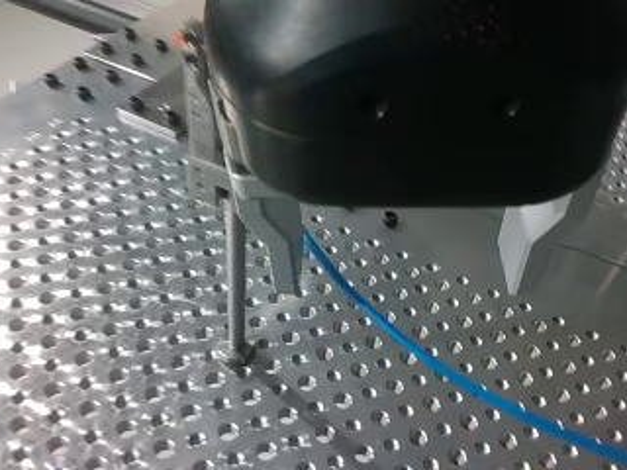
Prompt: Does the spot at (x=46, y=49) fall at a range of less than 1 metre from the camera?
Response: yes

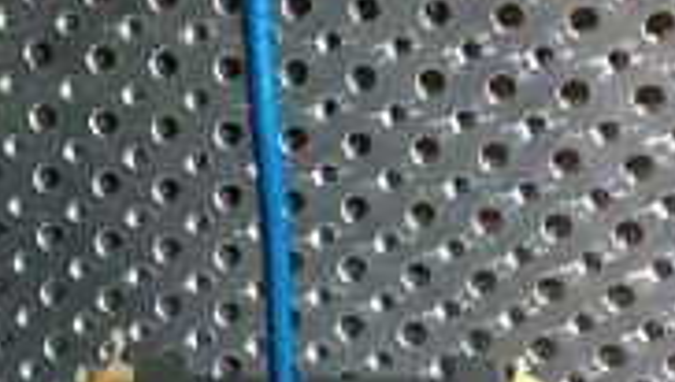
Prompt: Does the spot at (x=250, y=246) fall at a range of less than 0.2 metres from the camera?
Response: no

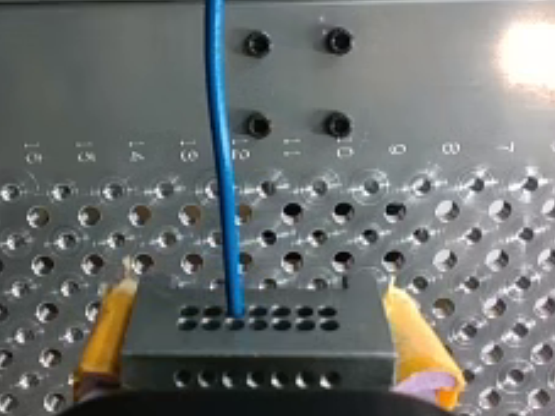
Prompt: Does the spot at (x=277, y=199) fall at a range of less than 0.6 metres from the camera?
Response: yes

